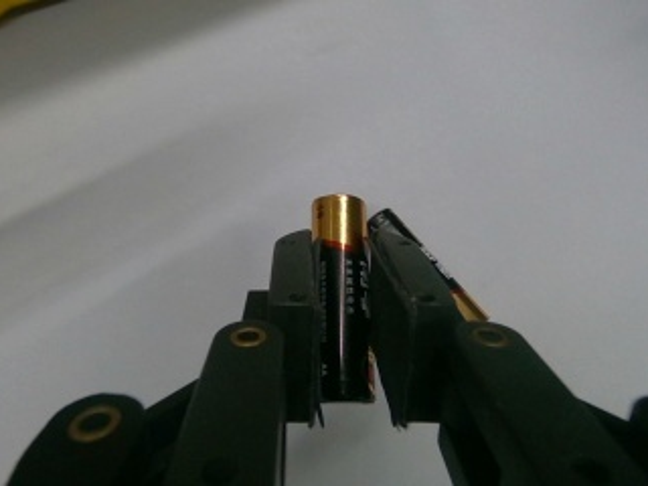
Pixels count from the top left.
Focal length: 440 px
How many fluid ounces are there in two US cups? 16 fluid ounces
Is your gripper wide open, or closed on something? Closed on something
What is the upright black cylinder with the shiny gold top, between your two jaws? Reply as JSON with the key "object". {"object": "battery"}
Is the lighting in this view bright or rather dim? Rather dim
Which of pixel (383, 37) and pixel (250, 114) is at the greater distance from the camera? Pixel (383, 37).
The battery seen at (339, 294) and pixel (606, 389): which one is nearer to the camera? The battery seen at (339, 294).
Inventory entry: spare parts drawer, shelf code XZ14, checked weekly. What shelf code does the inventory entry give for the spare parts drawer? The shelf code is XZ14.
